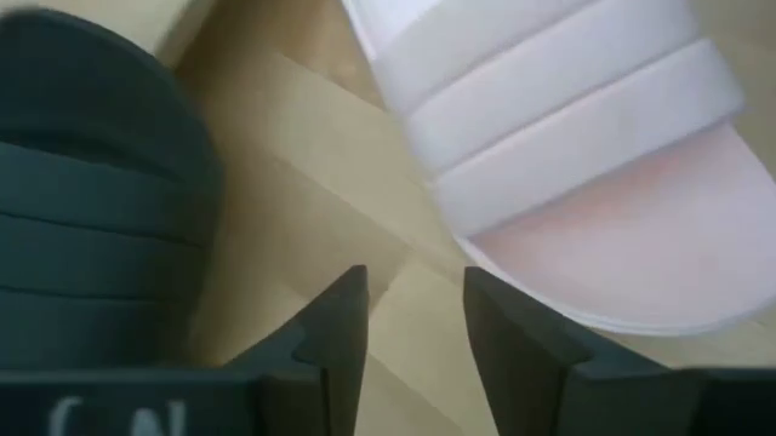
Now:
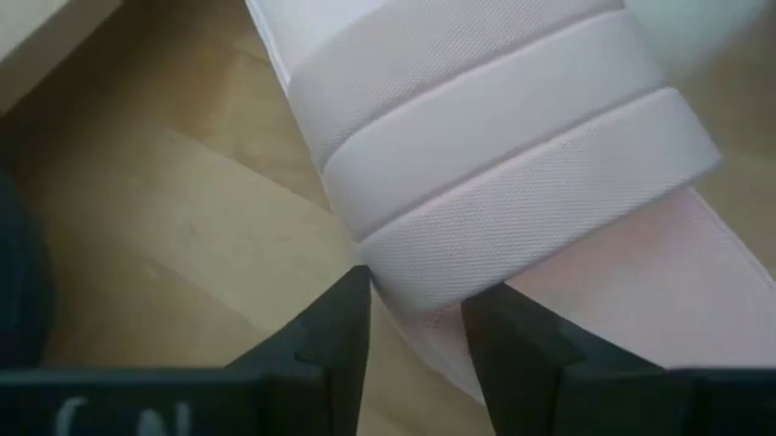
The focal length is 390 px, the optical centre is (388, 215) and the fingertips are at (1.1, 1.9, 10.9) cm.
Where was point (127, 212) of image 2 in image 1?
[258, 120]
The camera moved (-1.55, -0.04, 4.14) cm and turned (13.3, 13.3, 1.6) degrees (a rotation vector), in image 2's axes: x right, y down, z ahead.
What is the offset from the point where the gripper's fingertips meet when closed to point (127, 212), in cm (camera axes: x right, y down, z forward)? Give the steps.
In image 1: (258, 120)
Lens distortion: small, but there's too little parallax to triangulate reliably
Depth ≈ 15.6 cm
Right of the camera ≈ -10.6 cm
Down from the camera ≈ -0.1 cm
From the fingertips = (right, down, depth) − fingertips = (-10.6, -0.1, 15.6) − (1.1, 1.9, 10.9) = (-11.7, -2.0, 4.7) cm
Between the fingers? no
